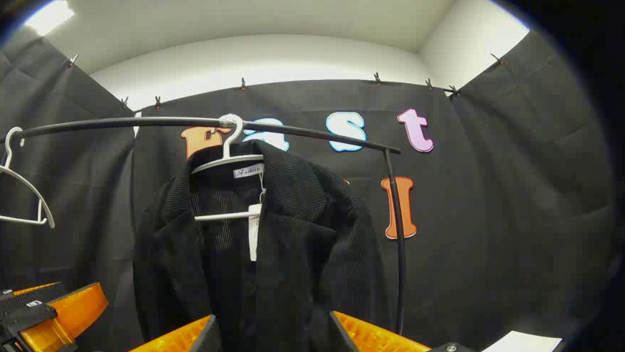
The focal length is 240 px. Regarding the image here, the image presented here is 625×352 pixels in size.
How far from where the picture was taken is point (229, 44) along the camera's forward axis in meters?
1.62

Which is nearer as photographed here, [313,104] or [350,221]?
[350,221]

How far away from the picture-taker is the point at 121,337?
49.1 centimetres

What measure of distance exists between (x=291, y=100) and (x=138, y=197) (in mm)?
1033

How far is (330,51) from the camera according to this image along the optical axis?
5.483 ft

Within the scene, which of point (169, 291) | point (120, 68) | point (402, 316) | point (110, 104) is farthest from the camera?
point (120, 68)

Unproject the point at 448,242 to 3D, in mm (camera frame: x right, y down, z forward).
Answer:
(698, 333, 952)

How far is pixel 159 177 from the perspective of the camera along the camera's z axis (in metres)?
1.03

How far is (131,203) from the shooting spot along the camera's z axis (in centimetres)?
93.1

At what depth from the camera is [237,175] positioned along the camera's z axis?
366 mm

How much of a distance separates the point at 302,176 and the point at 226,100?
1133 mm

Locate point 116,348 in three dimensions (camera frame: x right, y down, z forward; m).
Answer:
(-0.834, 0.841, 0.424)

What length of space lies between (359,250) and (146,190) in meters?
1.18

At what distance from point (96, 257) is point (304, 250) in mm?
1057

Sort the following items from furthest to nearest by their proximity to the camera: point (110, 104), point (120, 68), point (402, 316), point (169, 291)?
point (120, 68)
point (110, 104)
point (402, 316)
point (169, 291)

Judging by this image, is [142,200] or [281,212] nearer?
[281,212]

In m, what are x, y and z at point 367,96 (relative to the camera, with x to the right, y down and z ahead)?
(0.322, -0.512, 1.202)

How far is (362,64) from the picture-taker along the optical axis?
1.65m

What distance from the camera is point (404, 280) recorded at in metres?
0.48

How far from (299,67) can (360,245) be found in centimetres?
166.9

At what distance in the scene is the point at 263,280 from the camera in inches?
10.46

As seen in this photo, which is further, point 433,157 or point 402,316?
point 433,157

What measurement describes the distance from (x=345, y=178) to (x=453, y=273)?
78.9 centimetres
